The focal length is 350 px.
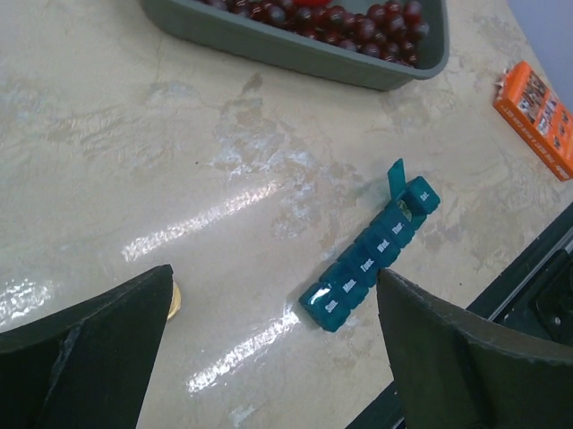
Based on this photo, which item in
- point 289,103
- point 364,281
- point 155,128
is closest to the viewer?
point 155,128

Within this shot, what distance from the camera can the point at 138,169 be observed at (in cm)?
28.8

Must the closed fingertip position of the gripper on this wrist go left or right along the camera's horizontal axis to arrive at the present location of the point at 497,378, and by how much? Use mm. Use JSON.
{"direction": "right", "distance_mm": 45}

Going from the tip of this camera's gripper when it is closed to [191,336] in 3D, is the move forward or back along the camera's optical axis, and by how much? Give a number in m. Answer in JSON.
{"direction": "forward", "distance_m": 0.128}

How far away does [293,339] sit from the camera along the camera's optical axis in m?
0.310

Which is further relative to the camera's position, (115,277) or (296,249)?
(296,249)

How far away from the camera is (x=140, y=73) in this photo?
0.307 metres

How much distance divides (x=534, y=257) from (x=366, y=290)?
0.309 metres

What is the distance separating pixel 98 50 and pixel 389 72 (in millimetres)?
277

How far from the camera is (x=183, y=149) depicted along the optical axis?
308 millimetres

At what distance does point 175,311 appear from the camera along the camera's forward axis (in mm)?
266

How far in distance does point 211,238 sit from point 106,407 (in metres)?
0.210

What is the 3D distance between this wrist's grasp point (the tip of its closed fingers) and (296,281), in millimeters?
180

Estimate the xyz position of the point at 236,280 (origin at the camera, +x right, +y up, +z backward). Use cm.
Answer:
(-4.8, -5.4, -30.2)

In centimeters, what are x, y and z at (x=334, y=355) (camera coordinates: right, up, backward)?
(3.9, -12.8, -32.3)

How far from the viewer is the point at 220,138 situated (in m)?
0.325

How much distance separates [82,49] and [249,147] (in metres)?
0.161

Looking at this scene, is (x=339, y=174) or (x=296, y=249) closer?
(x=296, y=249)

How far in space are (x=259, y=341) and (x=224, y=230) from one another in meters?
0.101

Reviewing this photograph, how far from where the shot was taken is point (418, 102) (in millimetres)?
449

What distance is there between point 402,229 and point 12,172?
13.32 inches

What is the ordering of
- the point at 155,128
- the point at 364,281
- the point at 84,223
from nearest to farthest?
1. the point at 84,223
2. the point at 155,128
3. the point at 364,281

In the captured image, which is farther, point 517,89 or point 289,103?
point 517,89

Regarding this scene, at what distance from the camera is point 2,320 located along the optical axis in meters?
0.231

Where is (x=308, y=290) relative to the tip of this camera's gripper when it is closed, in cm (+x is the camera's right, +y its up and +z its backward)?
(2.3, -4.1, -16.7)

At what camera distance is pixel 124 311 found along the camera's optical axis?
0.339 feet

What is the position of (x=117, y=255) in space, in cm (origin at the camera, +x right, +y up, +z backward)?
(-13.5, -2.9, -26.8)
